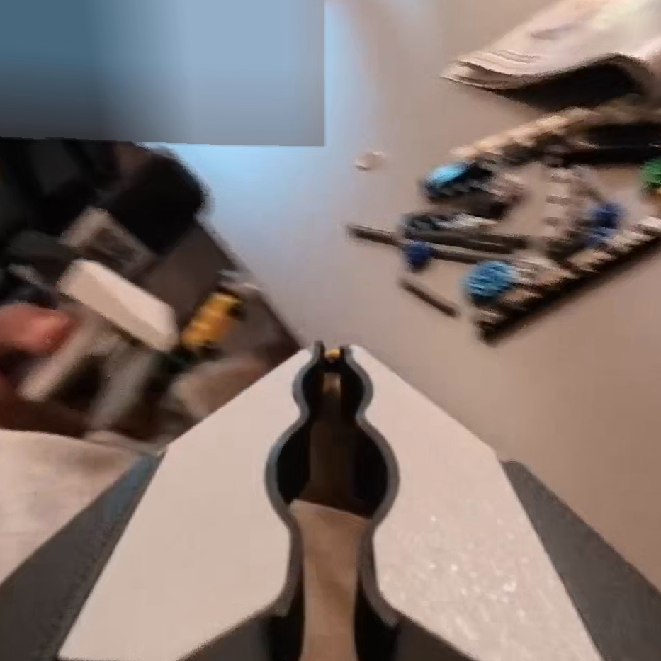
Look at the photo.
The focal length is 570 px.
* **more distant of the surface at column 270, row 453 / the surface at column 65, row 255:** the surface at column 65, row 255
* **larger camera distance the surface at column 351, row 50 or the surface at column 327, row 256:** the surface at column 351, row 50
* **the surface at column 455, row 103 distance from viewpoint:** 39.9 cm
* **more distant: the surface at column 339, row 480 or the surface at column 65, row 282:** the surface at column 339, row 480
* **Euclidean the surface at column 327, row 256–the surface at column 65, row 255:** 13.7 cm
